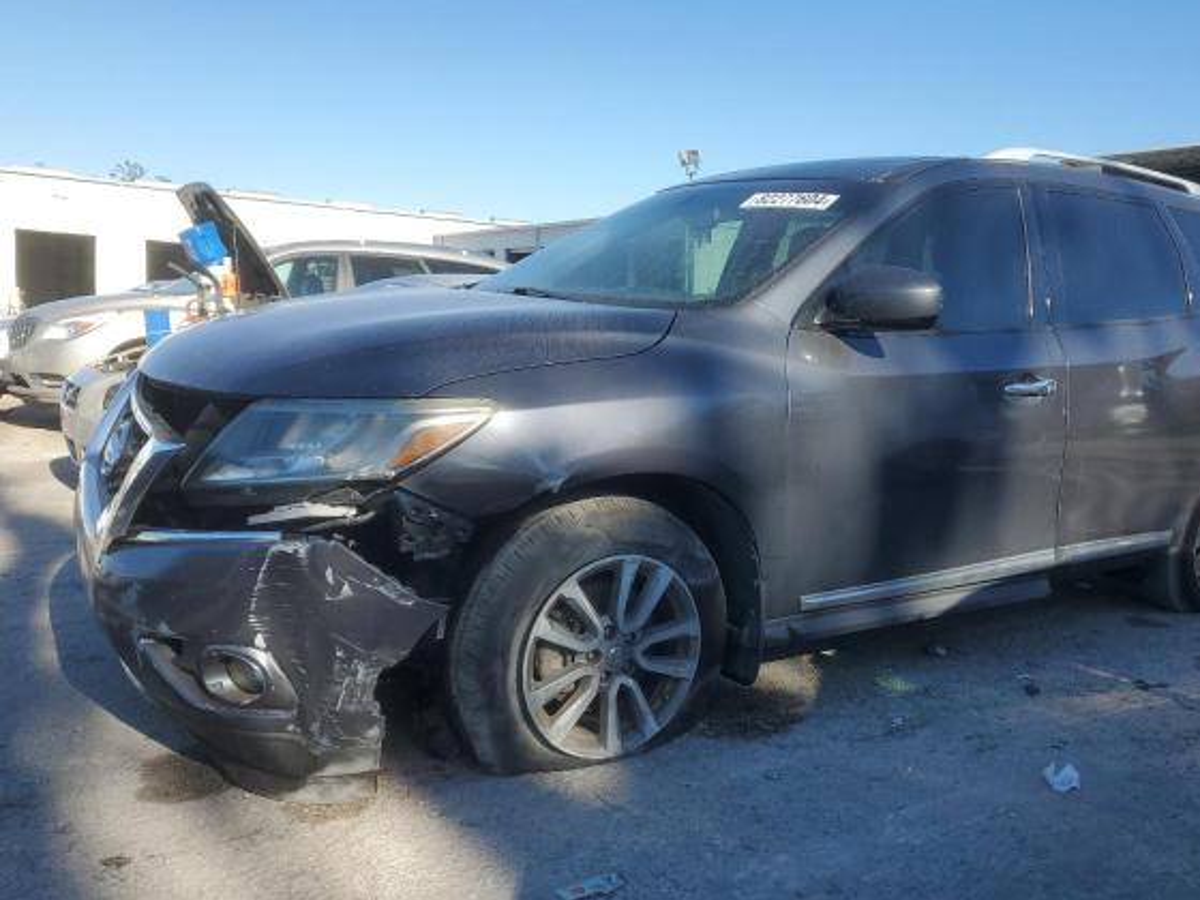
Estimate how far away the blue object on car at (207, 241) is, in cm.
699.0
